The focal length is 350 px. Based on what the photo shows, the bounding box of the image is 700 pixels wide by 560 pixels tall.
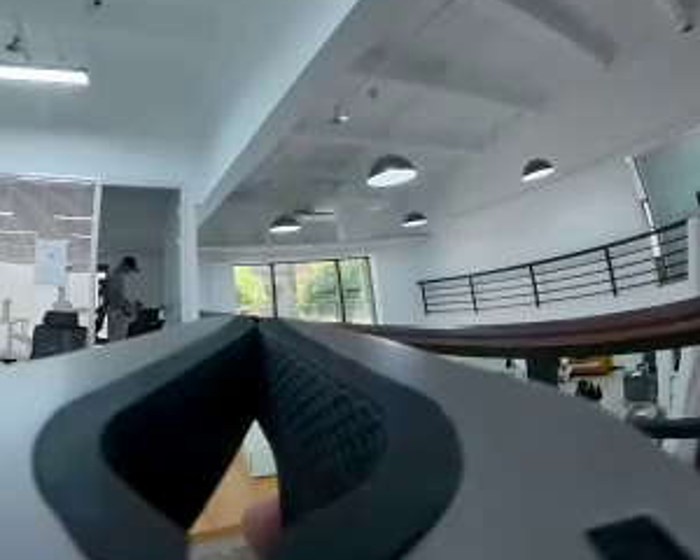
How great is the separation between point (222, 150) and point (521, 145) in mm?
5760

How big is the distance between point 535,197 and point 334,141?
12.983 feet

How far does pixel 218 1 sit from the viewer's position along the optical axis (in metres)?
2.242

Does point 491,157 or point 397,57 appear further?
point 491,157

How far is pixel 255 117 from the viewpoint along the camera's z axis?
6.416 feet

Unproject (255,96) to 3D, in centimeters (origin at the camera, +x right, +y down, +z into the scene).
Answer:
(-57.1, -113.7, 195.2)

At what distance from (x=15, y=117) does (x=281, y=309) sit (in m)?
5.800

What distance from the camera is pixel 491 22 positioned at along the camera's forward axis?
10.699 feet

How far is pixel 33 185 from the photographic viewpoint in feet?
8.194

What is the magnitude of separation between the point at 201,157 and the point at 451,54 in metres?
3.308

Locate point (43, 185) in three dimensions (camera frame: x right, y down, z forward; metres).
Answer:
(-2.974, -0.708, 2.551)

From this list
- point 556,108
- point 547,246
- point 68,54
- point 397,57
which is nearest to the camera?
point 68,54

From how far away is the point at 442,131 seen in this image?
587.7cm

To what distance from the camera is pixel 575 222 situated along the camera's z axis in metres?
6.048

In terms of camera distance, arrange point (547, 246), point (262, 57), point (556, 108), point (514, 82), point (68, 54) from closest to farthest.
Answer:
point (262, 57), point (68, 54), point (514, 82), point (556, 108), point (547, 246)

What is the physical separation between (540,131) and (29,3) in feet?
25.196

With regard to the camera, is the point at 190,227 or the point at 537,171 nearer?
the point at 190,227

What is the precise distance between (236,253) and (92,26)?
4853 mm

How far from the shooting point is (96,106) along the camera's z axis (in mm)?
2780

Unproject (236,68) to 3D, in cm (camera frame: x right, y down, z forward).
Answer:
(-85.5, -164.0, 232.4)

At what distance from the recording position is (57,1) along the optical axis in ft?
5.428

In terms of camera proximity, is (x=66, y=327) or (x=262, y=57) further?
(x=66, y=327)

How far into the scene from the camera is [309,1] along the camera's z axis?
1.300 meters
